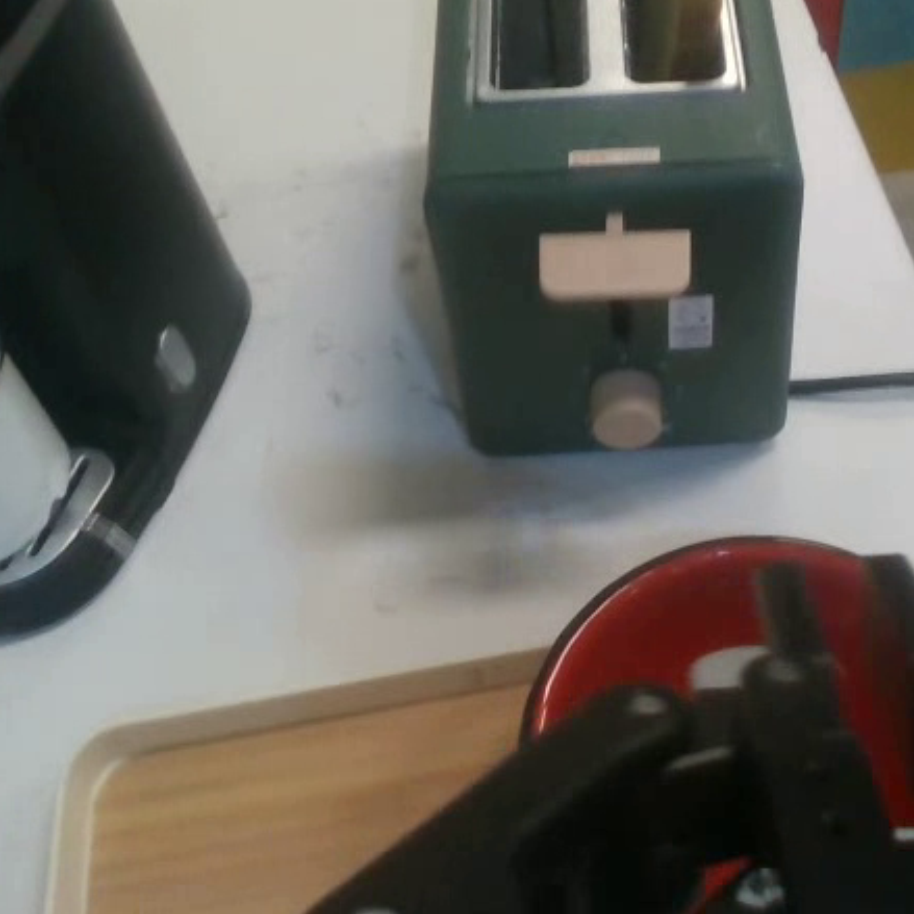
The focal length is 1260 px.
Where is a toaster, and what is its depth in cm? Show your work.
Pixel: (611, 211)
Endpoints: (425, 187), (802, 187)
Size in the image = 802 - 425 = 377 px
Real size ≈ 12.4 cm
Depth = focal length · real size / size in the image = 1260 · 12.4 / 377 = 41.4 cm
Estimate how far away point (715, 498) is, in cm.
51.8
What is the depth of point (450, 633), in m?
0.484
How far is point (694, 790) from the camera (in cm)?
13.2
